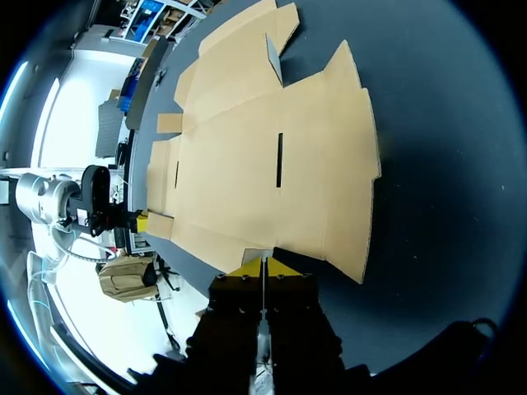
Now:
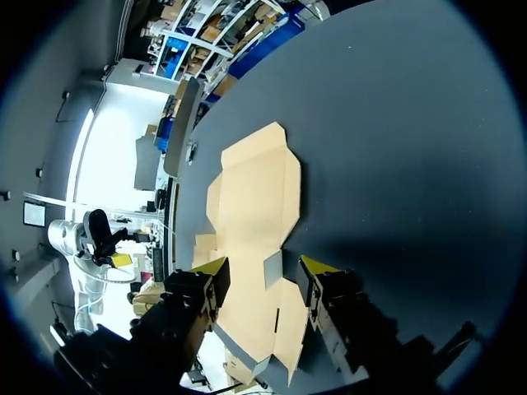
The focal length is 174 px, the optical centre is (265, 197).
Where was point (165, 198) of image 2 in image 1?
[125, 152]
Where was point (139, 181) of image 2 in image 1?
[100, 148]
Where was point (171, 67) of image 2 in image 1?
[142, 29]
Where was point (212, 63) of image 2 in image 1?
[184, 25]
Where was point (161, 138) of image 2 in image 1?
[125, 97]
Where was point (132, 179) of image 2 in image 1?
[93, 148]
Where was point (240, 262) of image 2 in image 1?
[213, 116]
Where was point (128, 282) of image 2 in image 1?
[95, 261]
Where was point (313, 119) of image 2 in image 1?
out of view
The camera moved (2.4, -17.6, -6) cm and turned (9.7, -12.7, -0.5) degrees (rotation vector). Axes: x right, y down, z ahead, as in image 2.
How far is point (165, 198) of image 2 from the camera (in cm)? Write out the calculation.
In image 1: (125, 152)
Lens distortion: too large to triangulate
Depth by eye ≈ 126.6 cm
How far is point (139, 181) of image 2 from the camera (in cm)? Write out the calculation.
In image 1: (100, 148)
Lens distortion: too large to triangulate
Depth by eye ≈ 243.6 cm
